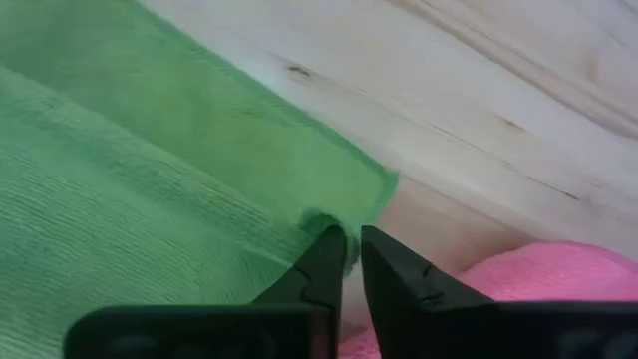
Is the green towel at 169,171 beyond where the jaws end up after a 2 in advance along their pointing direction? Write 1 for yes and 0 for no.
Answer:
0
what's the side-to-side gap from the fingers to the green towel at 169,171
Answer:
3.0 in to the left
